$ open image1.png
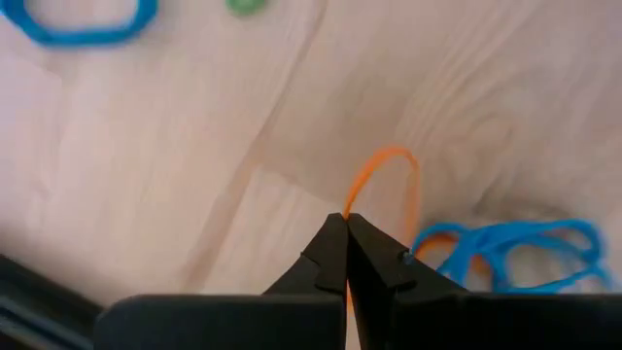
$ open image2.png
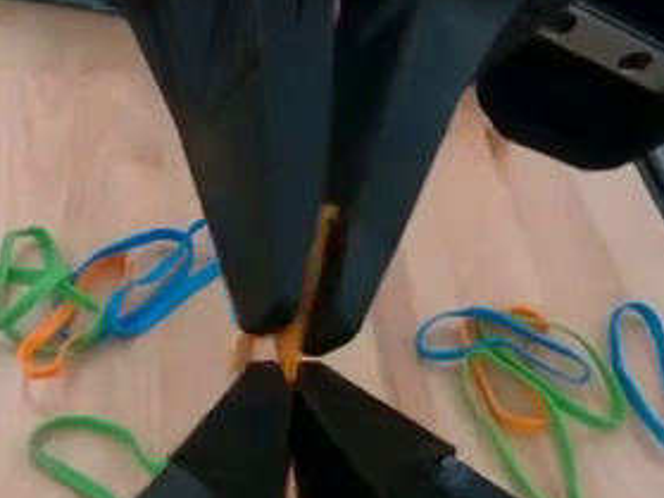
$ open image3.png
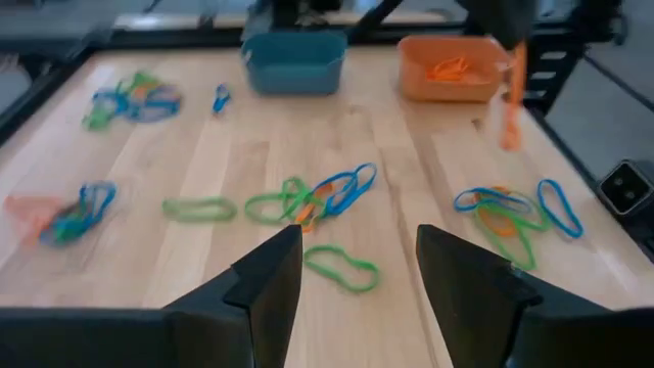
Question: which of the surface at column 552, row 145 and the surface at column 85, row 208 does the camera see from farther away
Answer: The surface at column 552, row 145.

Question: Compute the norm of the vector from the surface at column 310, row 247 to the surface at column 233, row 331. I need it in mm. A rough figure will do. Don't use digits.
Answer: Two hundred seventy-two millimetres.

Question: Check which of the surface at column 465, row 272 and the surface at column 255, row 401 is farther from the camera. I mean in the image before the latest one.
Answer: The surface at column 465, row 272.

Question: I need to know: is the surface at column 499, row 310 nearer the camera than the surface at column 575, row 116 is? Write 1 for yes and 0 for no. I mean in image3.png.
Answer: 1

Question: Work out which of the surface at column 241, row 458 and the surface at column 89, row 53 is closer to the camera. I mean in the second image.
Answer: The surface at column 241, row 458.

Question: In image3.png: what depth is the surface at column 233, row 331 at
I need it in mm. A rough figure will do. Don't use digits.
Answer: Fifty millimetres.

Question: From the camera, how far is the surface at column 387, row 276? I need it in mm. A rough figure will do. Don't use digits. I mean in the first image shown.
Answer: Sixty-five millimetres.

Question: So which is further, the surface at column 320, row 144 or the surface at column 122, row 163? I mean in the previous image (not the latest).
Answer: The surface at column 122, row 163.

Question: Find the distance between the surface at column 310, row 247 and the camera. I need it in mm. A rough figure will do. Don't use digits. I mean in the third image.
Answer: Three hundred twenty millimetres.

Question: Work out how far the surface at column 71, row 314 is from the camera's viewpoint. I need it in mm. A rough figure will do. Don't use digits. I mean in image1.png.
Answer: One hundred sixty-seven millimetres.

